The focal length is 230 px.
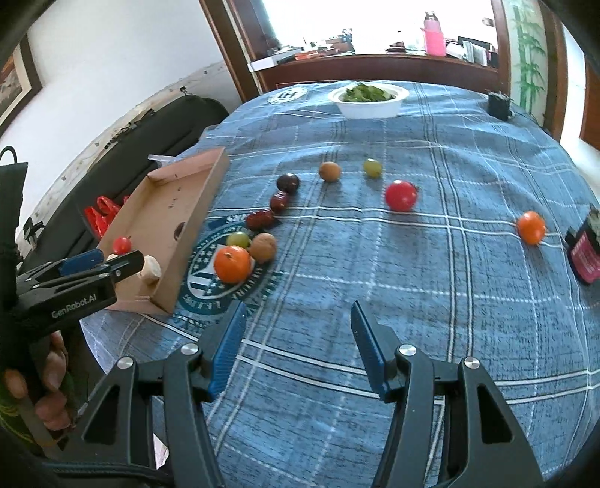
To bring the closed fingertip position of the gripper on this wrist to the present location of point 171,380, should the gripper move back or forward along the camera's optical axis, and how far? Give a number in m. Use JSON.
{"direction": "back", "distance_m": 0.073}

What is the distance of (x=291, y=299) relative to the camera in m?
0.184

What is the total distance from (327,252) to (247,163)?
23.9 cm

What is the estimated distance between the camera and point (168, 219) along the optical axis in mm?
315

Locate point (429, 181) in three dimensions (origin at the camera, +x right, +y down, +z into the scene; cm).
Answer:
(15.2, -7.5, 22.5)

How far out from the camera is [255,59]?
93.8 cm

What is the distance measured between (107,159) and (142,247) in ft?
3.489

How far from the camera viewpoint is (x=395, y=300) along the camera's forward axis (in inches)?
6.25

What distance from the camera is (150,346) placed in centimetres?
18.0

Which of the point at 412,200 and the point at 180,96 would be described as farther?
the point at 180,96

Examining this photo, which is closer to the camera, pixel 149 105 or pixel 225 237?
pixel 225 237

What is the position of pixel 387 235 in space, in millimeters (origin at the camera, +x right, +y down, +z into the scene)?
(82, -11, 198)

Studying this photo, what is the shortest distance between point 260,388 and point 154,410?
0.108m

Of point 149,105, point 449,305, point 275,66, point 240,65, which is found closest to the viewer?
point 449,305

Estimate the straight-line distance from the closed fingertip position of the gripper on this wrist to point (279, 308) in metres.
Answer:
0.057

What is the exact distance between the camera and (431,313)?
14.2 centimetres

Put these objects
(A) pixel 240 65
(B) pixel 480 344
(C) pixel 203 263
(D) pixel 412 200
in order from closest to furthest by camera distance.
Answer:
(B) pixel 480 344 < (D) pixel 412 200 < (C) pixel 203 263 < (A) pixel 240 65

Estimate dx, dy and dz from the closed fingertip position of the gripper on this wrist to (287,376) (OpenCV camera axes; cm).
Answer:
(-0.8, 5.4, 1.5)

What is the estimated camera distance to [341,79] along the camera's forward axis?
74.5 centimetres

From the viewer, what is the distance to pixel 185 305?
209mm

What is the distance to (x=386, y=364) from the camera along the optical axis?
2.70 inches

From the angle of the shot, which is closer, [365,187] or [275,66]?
[365,187]

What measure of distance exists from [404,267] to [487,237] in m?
0.095

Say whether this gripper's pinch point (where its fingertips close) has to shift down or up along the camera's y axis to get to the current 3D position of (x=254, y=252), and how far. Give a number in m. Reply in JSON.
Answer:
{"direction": "up", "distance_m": 0.032}

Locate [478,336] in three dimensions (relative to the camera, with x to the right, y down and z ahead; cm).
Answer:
(12.9, 6.3, 11.8)

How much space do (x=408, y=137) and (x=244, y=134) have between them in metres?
0.316

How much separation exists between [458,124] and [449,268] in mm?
302
